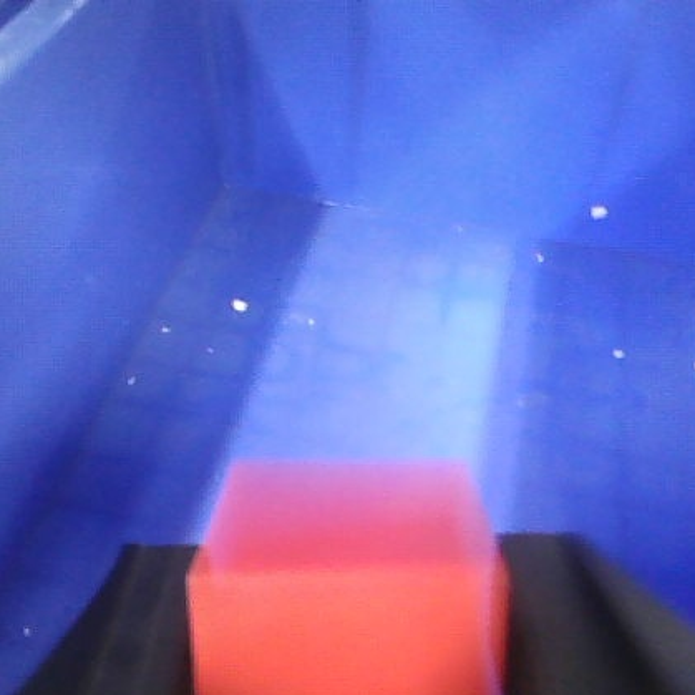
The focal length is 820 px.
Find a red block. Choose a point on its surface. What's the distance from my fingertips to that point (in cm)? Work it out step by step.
Where the fingertips would meet: at (343, 575), depth ≈ 12.0 cm
Red block: at (349, 588), depth ≈ 9.0 cm
Ahead = object depth - fingertip depth = 9.0 - 12.0 = -3.0 cm
Right of the fingertips ≈ 0.1 cm
Down from the fingertips ≈ -0.6 cm
Distance = √(ahead² + right² + down²) = √((-3.0)² + 0.1² + (-0.6)²) = 3.1 cm
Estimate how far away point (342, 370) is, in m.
0.415
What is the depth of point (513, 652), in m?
0.095
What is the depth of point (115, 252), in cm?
38.3
